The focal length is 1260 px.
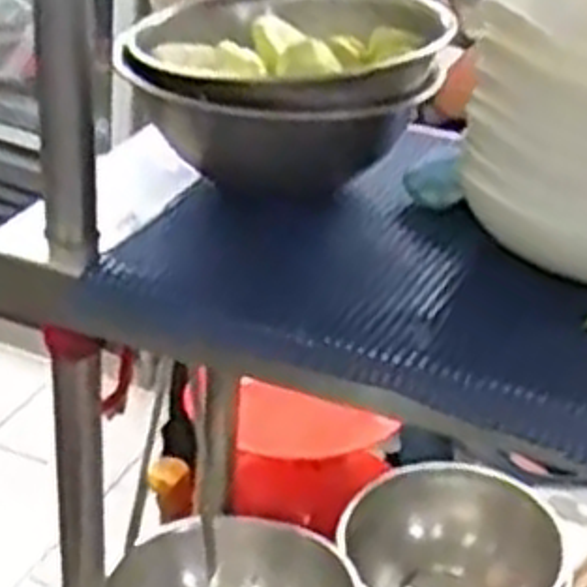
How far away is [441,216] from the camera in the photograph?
616 mm

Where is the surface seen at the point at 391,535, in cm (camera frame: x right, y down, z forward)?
(6.8, 16.9, 87.0)

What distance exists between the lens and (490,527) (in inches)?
34.47

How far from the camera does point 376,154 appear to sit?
0.614 meters

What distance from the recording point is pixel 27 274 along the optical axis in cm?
57.1

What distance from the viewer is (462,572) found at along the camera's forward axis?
87.6 cm

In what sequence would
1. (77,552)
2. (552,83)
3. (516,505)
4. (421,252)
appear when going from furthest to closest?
(516,505) > (77,552) > (421,252) > (552,83)

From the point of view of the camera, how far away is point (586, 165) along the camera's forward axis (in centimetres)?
54.4

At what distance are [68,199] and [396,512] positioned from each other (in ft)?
1.287

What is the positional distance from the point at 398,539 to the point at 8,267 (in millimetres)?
407

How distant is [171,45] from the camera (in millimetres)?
637

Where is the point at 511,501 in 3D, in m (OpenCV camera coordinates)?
(0.152, 0.145, 0.868)

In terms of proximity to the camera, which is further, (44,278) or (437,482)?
(437,482)

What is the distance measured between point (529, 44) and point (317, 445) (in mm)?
449

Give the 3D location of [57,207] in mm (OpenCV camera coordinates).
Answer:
(-108, -39, 584)

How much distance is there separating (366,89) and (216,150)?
8.1 centimetres

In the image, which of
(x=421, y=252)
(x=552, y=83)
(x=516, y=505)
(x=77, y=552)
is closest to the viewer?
(x=552, y=83)

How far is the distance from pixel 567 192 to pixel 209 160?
0.176 meters

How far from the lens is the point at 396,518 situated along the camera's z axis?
87.1 centimetres

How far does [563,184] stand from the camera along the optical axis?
1.810 ft

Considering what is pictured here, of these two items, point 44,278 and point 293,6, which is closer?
point 44,278

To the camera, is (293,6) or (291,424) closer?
(293,6)

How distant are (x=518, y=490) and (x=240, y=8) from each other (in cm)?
39.6
